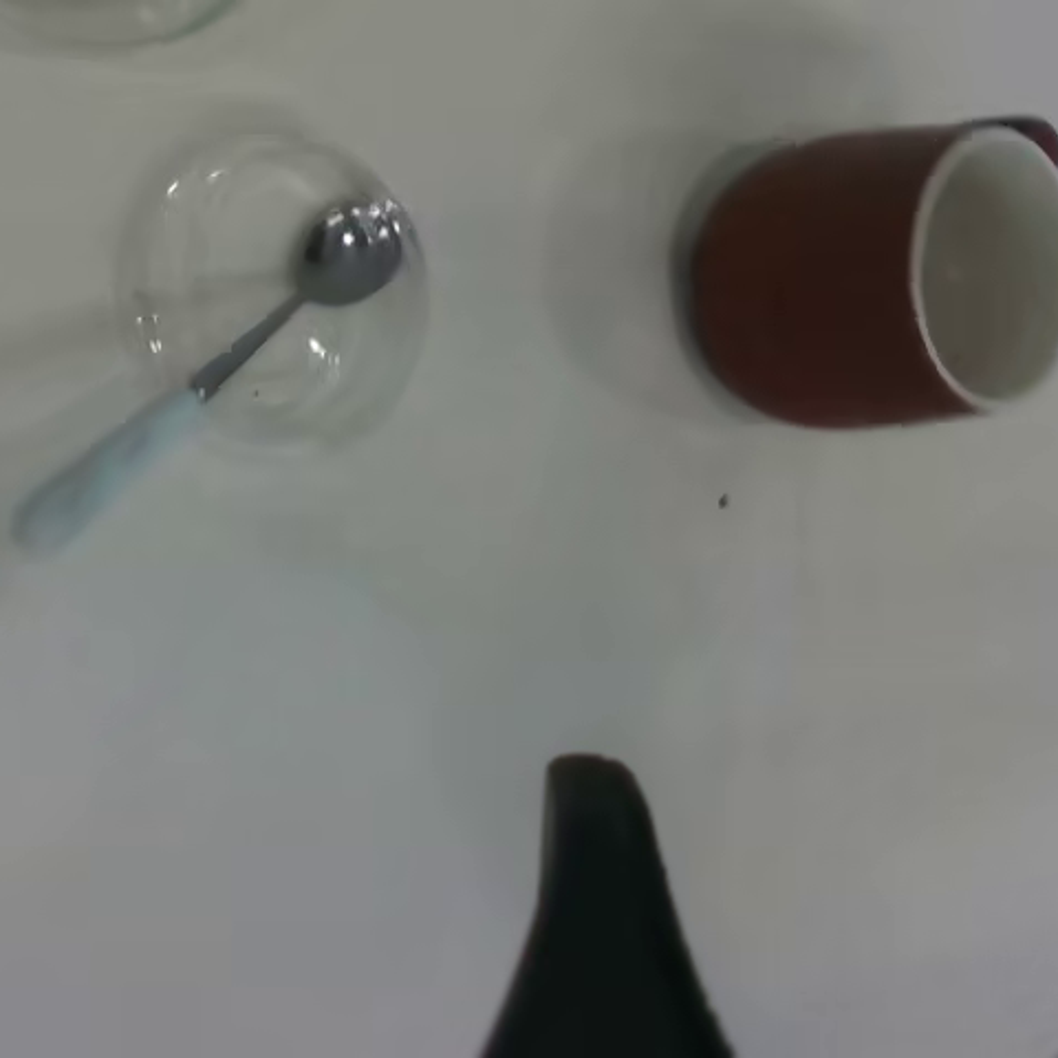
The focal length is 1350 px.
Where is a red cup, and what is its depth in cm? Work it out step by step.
Pixel: (884, 276)
Endpoints: (869, 134), (896, 421)
Size in the image = √((896 - 869)² + (421 - 134)²) = 288 px
Real size ≈ 8.9 cm
Depth = focal length · real size / size in the image = 1350 · 8.9 / 288 = 41.7 cm
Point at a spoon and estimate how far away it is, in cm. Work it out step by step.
Pixel: (351, 254)
Endpoints: (39, 552), (392, 213)
Size in the image = √((392 - 39)² + (552 - 213)²) = 489 px
Real size ≈ 14.2 cm
Depth = focal length · real size / size in the image = 1350 · 14.2 / 489 = 39.2 cm
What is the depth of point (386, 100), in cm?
39.6
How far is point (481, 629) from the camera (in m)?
0.427
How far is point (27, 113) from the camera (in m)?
0.347
